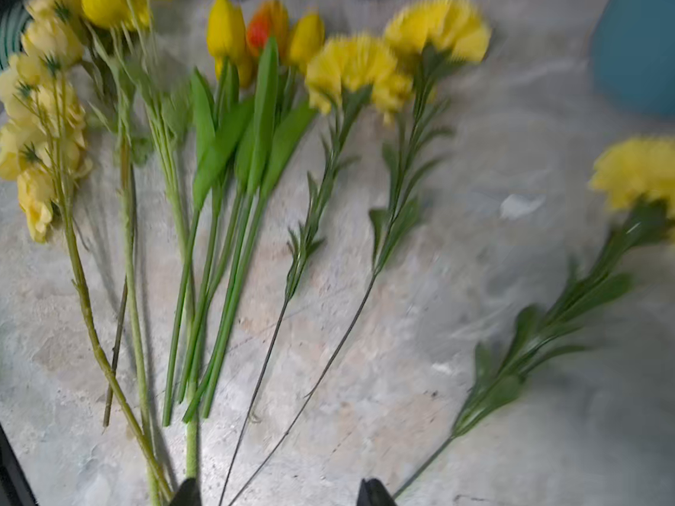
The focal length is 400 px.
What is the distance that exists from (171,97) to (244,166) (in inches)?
4.38

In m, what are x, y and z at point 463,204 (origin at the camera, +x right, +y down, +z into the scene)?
(0.085, -0.031, 0.302)

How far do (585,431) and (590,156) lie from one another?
6.43 inches

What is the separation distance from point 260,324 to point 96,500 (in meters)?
0.180

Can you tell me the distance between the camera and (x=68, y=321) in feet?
1.087

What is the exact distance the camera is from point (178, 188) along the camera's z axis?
0.356 m

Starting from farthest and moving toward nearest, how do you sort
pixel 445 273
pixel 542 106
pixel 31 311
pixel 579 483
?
pixel 31 311 → pixel 542 106 → pixel 445 273 → pixel 579 483

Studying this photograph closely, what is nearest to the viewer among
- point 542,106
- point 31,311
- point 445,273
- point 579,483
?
point 579,483

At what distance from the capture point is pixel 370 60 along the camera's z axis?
0.982 ft

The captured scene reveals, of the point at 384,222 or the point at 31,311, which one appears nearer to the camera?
the point at 384,222

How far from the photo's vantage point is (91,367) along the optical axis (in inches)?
12.22

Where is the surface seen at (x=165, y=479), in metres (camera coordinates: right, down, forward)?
(-0.124, 0.152, 0.263)

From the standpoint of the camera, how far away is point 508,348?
0.264 meters

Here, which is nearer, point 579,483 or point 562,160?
point 579,483

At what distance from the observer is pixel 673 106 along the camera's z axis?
0.936ft

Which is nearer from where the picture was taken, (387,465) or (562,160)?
(387,465)

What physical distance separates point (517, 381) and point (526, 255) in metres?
0.078

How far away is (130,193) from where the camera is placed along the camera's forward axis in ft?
1.152

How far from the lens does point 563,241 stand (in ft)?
0.925

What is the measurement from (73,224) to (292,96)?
0.247 meters

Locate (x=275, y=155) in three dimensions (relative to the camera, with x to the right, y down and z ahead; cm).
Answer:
(-5.3, -7.5, 33.0)

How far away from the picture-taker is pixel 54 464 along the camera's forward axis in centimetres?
28.7

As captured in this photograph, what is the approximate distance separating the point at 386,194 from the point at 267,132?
0.107m
